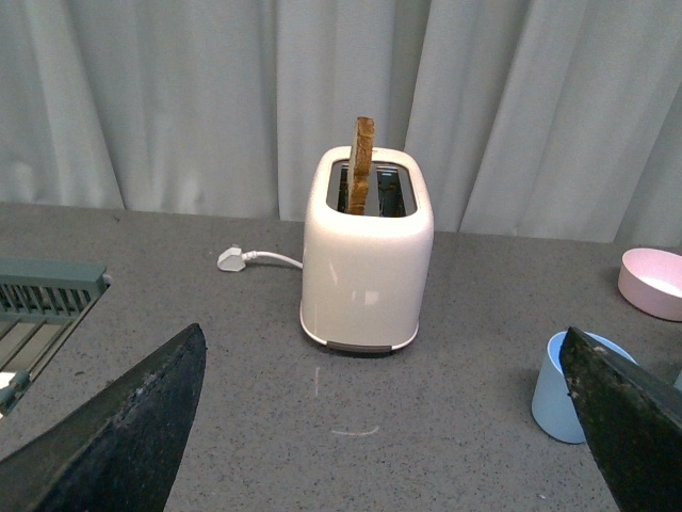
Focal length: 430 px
Operator: how far past the point at x=354, y=378 is the point at x=259, y=204, depth-wise
Roughly is fine.
Robot: It's 28 cm deeper.
Operator: how far past the point at x=47, y=448 is the point at x=79, y=73, depth-wise
Roughly is fine.
Robot: It's 54 cm deeper.
Operator: how far past the point at x=458, y=344 is the point at x=79, y=182, depth-wise
Roughly is fine.
Robot: It's 21 cm deeper.
Operator: Checking: how far is the point at x=501, y=95 from my camera right now? Roughly is fine.
Robot: Around 60 cm.
Operator: Give the 3D distance separating the point at x=501, y=95 and the point at x=458, y=344. Roughly is fine.
Robot: Close to 36 cm.
